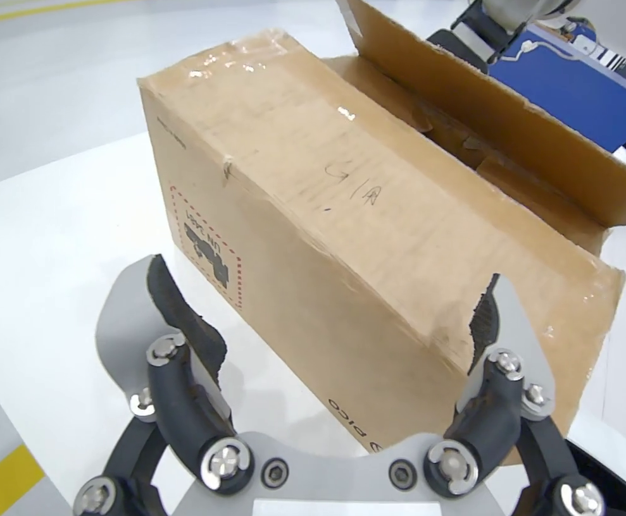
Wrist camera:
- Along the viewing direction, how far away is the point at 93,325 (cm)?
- around 25.8cm
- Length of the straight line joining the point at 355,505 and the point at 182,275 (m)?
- around 0.287m
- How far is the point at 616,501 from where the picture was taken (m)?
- around 0.544m
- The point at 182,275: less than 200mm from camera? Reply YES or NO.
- NO
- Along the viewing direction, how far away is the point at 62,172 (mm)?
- around 345mm
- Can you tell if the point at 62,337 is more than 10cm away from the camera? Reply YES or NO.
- YES
